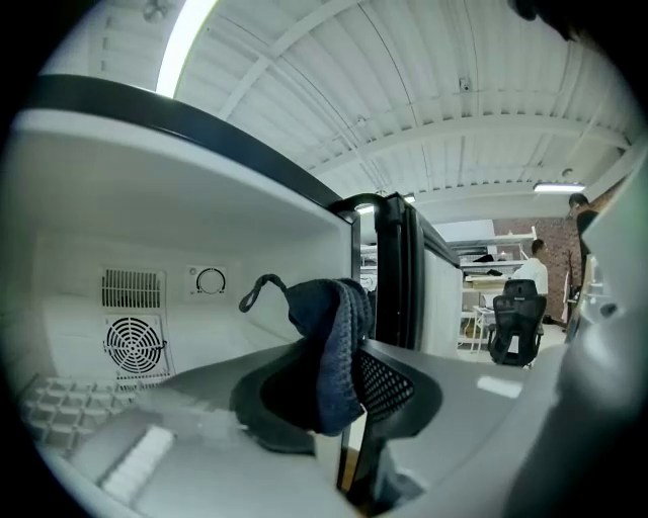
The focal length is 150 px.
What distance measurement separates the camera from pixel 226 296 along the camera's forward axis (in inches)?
8.72

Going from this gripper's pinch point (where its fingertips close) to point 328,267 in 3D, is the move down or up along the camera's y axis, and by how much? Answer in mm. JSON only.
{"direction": "up", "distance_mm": 49}

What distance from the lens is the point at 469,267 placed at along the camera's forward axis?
1911 millimetres

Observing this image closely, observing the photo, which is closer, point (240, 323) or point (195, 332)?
point (195, 332)

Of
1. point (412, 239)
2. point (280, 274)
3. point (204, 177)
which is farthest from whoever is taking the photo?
point (280, 274)

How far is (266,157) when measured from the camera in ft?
0.227

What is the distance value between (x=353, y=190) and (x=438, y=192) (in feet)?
5.413

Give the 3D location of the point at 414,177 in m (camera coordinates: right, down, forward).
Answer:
(1.454, -1.466, 2.210)

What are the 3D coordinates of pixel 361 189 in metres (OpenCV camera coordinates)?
(0.624, -1.407, 2.717)

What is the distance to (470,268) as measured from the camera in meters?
1.904

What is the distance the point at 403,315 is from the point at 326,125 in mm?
2150

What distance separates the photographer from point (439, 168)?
186.1 centimetres

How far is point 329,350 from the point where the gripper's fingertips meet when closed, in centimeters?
3.1

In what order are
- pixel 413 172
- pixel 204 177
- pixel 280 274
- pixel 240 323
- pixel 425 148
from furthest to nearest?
pixel 413 172 → pixel 425 148 → pixel 240 323 → pixel 280 274 → pixel 204 177

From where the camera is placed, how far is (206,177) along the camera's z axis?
0.053 metres

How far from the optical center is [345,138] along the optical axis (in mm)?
1572

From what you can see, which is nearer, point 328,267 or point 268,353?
point 268,353

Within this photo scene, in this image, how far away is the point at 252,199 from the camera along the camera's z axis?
7.6 centimetres

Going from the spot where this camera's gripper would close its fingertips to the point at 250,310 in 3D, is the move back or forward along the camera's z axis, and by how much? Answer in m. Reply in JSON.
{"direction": "forward", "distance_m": 0.105}

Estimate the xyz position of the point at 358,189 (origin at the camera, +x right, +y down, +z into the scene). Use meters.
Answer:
(0.565, -1.406, 2.721)

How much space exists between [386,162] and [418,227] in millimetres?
2500

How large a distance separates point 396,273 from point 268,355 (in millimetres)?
103

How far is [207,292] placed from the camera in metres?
0.199

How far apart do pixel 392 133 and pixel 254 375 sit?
2303 mm

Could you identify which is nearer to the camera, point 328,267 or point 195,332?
point 328,267

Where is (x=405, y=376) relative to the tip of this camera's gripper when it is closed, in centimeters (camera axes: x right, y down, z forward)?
(2.3, -0.7, -6.0)

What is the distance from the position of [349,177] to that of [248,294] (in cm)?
267.5
